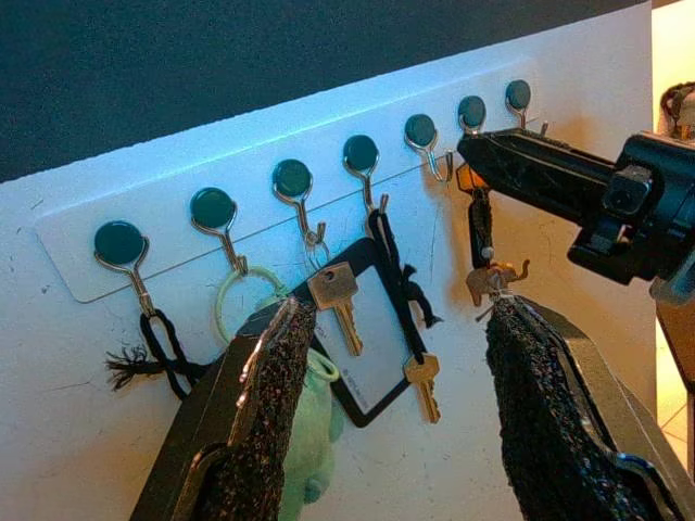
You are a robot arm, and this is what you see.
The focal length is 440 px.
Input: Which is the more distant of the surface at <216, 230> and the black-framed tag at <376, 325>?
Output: the black-framed tag at <376, 325>
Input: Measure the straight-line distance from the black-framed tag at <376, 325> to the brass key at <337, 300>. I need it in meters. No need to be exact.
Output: ~0.04 meters
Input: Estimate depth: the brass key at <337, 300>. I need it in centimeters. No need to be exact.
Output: ~24 centimeters
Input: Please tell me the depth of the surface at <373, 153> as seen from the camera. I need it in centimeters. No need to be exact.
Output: ~25 centimeters
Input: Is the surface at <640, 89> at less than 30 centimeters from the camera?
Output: no
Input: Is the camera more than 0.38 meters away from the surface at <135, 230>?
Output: no
